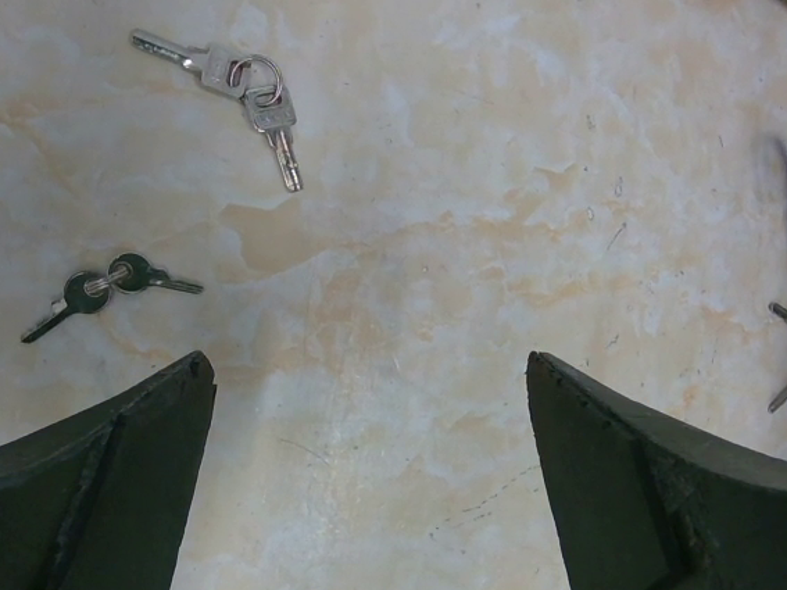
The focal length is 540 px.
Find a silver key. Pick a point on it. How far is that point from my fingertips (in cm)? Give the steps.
Where the fingertips would meet: pixel (371, 367), depth ≈ 14.9 cm
Silver key: pixel (272, 120), depth ≈ 20.7 cm
Forward = object depth - fingertip depth = 20.7 - 14.9 = 5.8 cm
Right of the fingertips ≈ -3.7 cm
Down from the fingertips ≈ -8.7 cm
Total distance = sqrt(forward^2 + right^2 + down^2) = sqrt(5.8^2 + (-3.7)^2 + (-8.7)^2) = 11.1 cm
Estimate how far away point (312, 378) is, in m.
0.219
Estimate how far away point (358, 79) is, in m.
0.224
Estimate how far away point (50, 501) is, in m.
0.075
